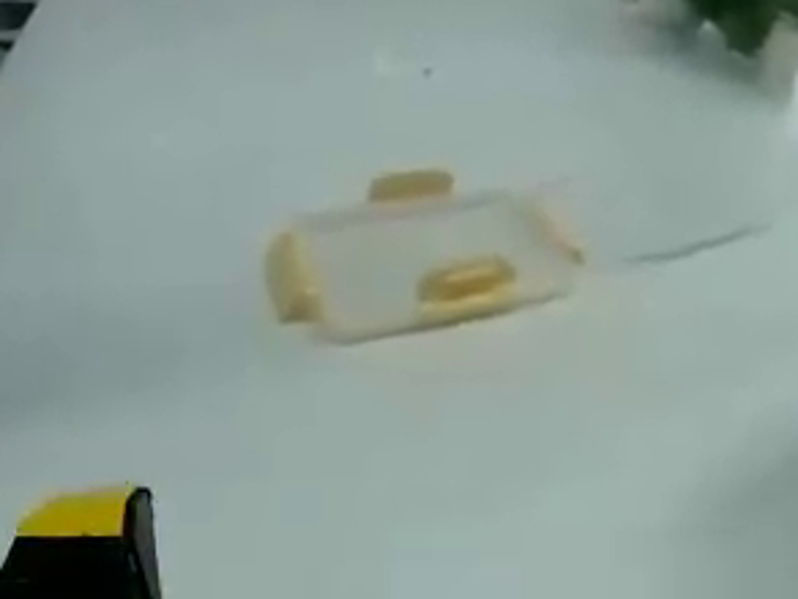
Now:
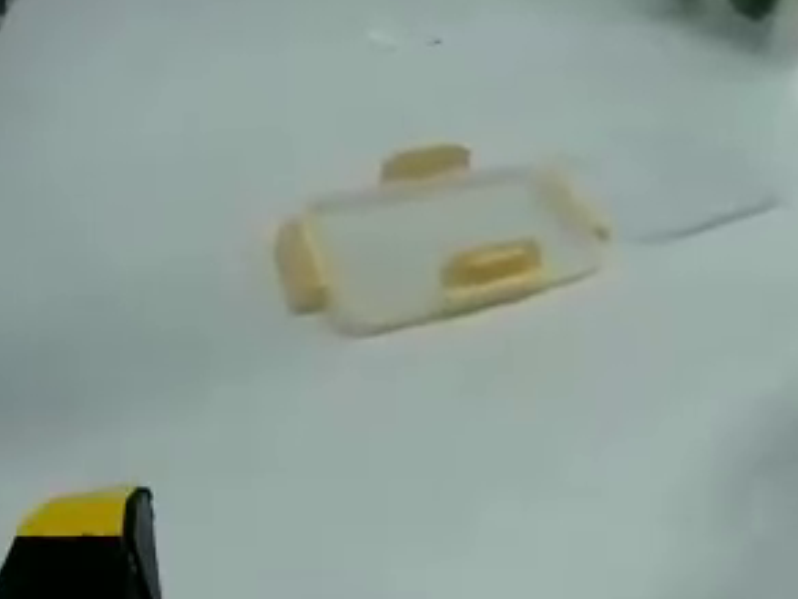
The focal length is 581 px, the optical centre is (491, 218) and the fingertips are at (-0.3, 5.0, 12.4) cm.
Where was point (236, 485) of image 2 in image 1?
[220, 475]
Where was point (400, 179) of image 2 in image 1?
[386, 200]
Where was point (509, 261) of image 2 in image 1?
[484, 278]
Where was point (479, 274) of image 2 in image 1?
[455, 290]
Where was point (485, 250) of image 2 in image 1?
[461, 267]
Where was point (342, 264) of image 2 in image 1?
[328, 277]
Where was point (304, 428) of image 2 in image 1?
[286, 425]
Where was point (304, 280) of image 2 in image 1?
[292, 290]
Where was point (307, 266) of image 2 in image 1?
[295, 277]
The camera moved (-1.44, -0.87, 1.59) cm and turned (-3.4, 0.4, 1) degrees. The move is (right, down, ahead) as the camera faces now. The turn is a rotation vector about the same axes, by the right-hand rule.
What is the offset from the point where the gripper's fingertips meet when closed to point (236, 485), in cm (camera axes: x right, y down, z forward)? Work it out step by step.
Same point in image 1: (220, 475)
Lens distortion: too large to triangulate
Depth ≈ 21.6 cm
Right of the camera ≈ -11.1 cm
Down from the camera ≈ 11.6 cm
From the fingertips = (right, down, depth) - fingertips = (-11.1, 11.6, 21.6) - (-0.3, 5.0, 12.4) = (-10.8, 6.6, 9.2) cm
Would the fingertips close on that exact spot? no
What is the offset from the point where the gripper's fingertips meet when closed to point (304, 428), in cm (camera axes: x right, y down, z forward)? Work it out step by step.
Same point in image 1: (286, 425)
Lens distortion: too large to triangulate
Depth ≈ 24.6 cm
Right of the camera ≈ -8.6 cm
Down from the camera ≈ 9.7 cm
From the fingertips = (right, down, depth) - fingertips = (-8.6, 9.7, 24.6) - (-0.3, 5.0, 12.4) = (-8.3, 4.7, 12.2) cm
Would the fingertips close on that exact spot? no
